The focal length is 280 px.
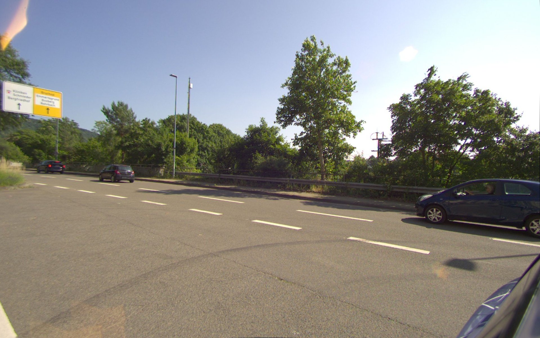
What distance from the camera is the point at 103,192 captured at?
1414cm

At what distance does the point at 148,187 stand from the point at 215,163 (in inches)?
325

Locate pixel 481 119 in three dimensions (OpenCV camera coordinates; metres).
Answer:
(9.65, -1.98, 12.55)

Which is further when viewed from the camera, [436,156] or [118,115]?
[118,115]

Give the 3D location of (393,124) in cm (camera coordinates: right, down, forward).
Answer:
(698, -220, 1533)

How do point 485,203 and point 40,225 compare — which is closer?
point 40,225

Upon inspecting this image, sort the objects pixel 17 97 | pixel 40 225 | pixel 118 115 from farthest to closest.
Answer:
1. pixel 118 115
2. pixel 17 97
3. pixel 40 225

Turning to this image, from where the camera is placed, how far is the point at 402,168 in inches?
627

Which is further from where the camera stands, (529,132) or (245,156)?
(245,156)

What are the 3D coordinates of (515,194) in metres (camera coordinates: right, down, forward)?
(6.98, 0.77, 7.81)

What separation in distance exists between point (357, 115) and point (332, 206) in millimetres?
7494

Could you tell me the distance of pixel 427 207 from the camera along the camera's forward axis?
921 cm

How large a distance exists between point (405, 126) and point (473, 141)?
3.20 meters

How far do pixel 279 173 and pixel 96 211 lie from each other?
1365 cm

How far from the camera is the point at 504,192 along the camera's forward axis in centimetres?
797

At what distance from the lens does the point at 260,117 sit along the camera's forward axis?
79.6ft

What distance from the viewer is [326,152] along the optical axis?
22863mm

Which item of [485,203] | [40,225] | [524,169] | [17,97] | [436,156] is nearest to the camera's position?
[40,225]

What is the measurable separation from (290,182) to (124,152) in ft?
92.9

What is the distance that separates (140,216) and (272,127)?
679 inches

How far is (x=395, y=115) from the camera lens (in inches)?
641

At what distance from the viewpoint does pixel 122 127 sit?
3809 centimetres

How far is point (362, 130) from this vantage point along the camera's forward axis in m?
17.5
